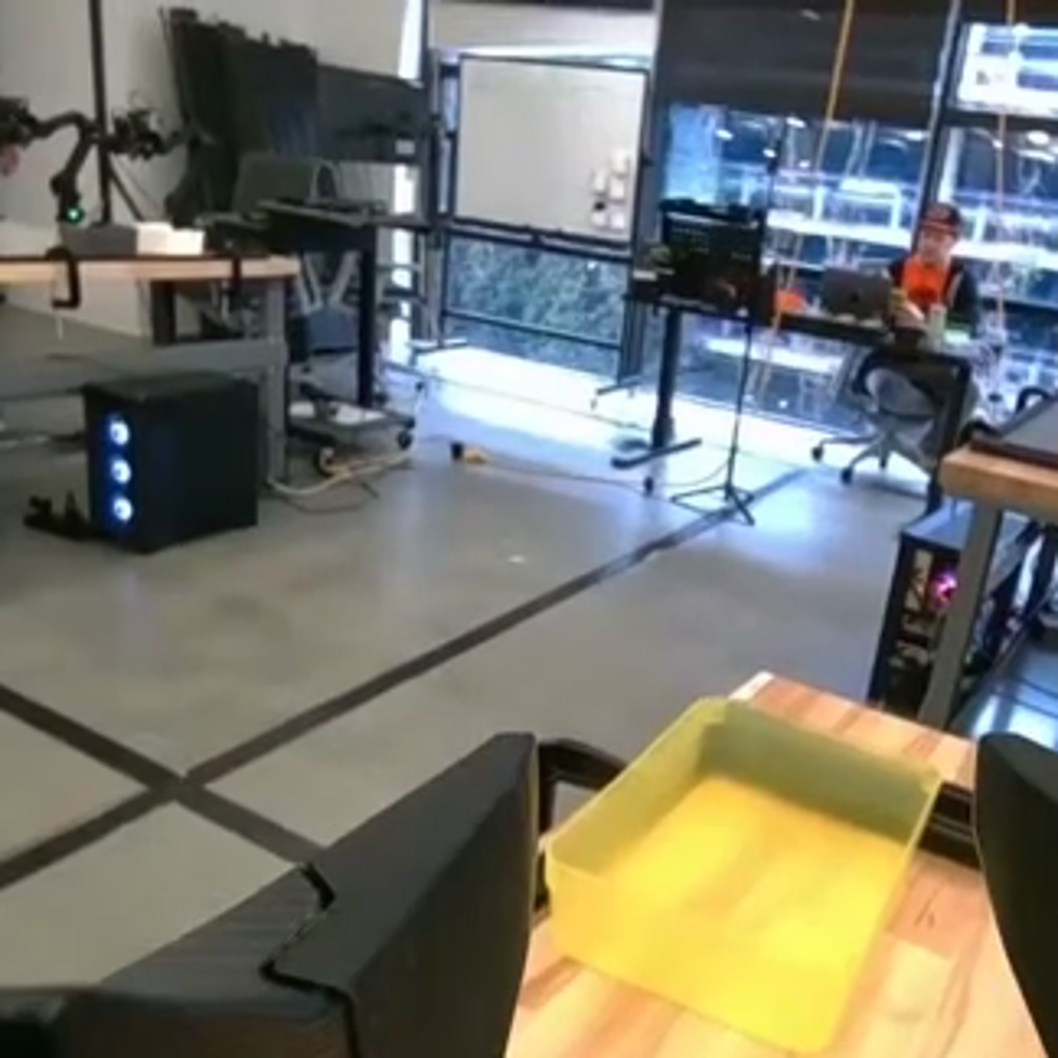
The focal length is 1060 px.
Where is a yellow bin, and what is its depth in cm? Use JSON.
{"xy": [726, 863], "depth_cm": 71.5}
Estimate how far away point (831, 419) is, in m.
4.802
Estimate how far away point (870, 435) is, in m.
4.747
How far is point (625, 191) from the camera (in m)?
5.069
